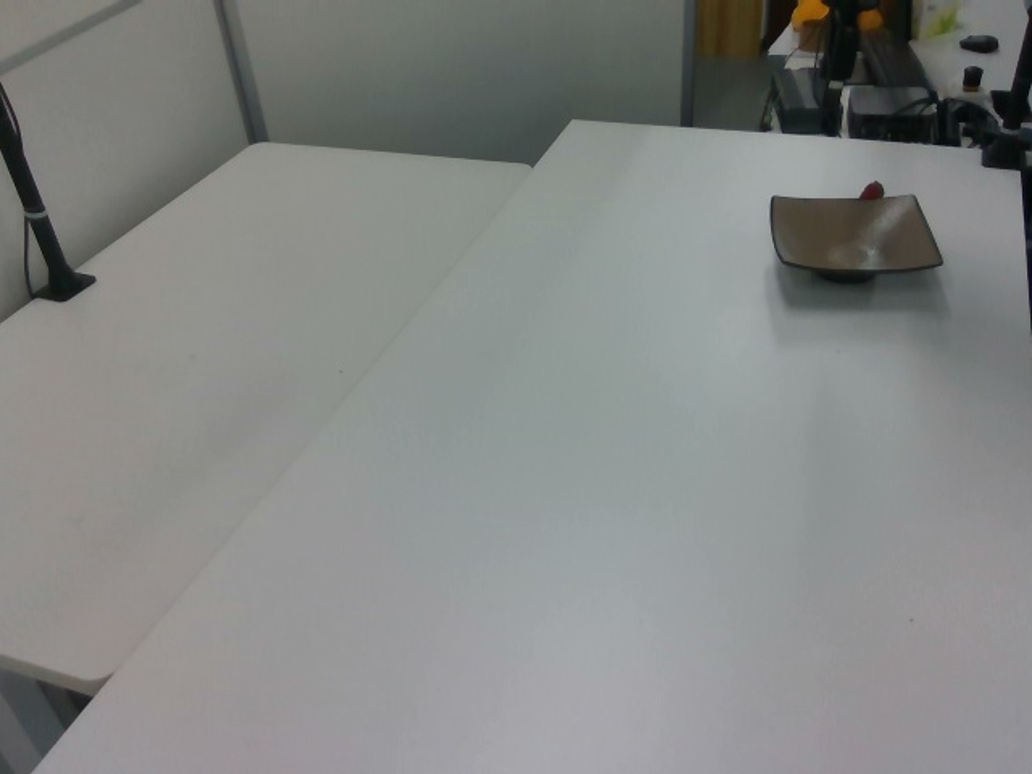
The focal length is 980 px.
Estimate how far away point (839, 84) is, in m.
1.243
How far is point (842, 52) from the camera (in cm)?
120.3
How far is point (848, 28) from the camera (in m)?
1.210
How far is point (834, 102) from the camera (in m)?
1.259
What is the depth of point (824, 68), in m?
1.332
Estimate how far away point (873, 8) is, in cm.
120.6
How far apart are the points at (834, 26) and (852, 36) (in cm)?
5.3
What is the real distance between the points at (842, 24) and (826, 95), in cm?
8.8
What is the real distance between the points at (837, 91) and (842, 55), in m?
0.054
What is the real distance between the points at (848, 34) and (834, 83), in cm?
6.6
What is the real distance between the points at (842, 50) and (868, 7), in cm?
6.1
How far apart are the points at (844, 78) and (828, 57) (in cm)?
4.1
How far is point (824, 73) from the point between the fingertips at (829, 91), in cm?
4.4
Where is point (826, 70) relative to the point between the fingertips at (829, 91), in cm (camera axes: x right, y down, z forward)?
0.4, -3.6, 2.7
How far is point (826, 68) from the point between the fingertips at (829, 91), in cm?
4.6
